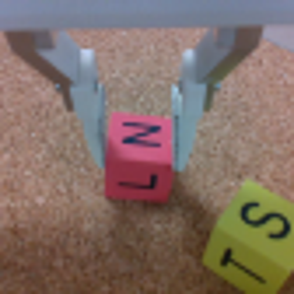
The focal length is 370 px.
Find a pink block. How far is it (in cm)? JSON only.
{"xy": [138, 152], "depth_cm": 18.3}
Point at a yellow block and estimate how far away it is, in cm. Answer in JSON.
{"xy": [250, 246], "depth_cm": 15.3}
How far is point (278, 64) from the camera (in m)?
0.311
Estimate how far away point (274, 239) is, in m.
0.154
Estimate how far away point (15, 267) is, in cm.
17.3
